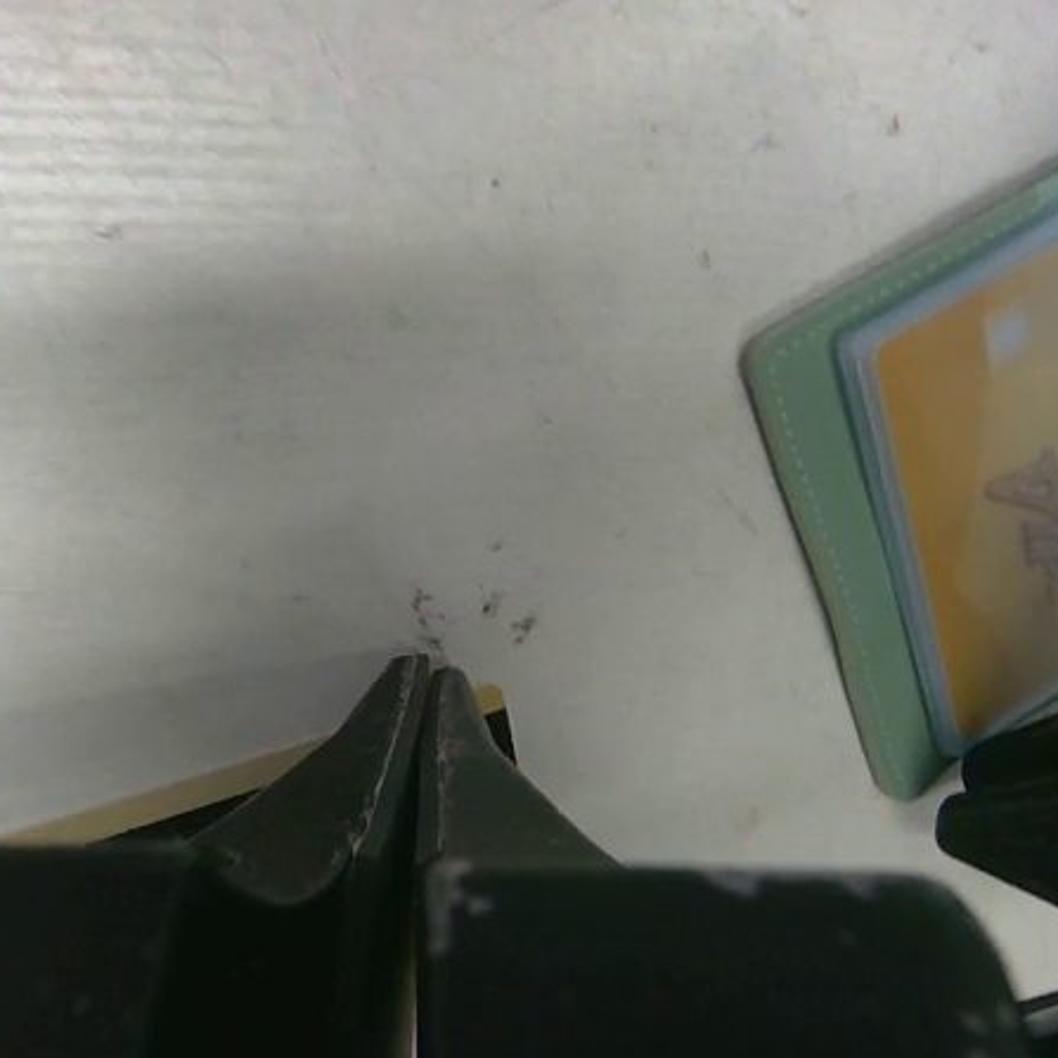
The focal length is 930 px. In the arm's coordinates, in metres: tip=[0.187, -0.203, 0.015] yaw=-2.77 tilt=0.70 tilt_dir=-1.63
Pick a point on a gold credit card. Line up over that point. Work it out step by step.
Gold credit card: pixel (1009, 413)
Going straight down, the gripper lands at: (421, 678)
Error right in the image ≈ 0.105 m
Error up in the image ≈ 0.042 m
Image right, in the arm's axes = (cos(yaw), sin(yaw)) = (cos(-2.77), sin(-2.77)) = (-0.932, -0.363)
Image up, in the arm's axes = (-sin(yaw), cos(yaw)) = (0.363, -0.932)
Move = error right × image right + error up × image up = 0.105 × (-0.932, -0.363) + 0.042 × (0.363, -0.932) = (-0.083, -0.077) m
New position = tip + move = (0.187, -0.203) + (-0.083, -0.077) = (0.104, -0.280) m
Distance to move = √((-0.083)² + (-0.077)²) = 0.113 m
Lined up already (within 0.02 m)? 0.113 ≥ 0.02, so no
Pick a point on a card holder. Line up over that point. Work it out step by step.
Card holder: pixel (992, 562)
Going straight down, the gripper lands at: (421, 678)
Error right in the image ≈ 0.109 m
Error up in the image ≈ 0.013 m
Image right, in the arm's axes = (cos(yaw), sin(yaw)) = (cos(-2.77), sin(-2.77)) = (-0.932, -0.363)
Image up, in the arm's axes = (-sin(yaw), cos(yaw)) = (0.363, -0.932)
Move = error right × image right + error up × image up = 0.109 × (-0.932, -0.363) + 0.013 × (0.363, -0.932) = (-0.097, -0.052) m
New position = tip + move = (0.187, -0.203) + (-0.097, -0.052) = (0.090, -0.255) m
Distance to move = √((-0.097)² + (-0.052)²) = 0.110 m
Lined up already (within 0.02 m)? 0.110 ≥ 0.02, so no
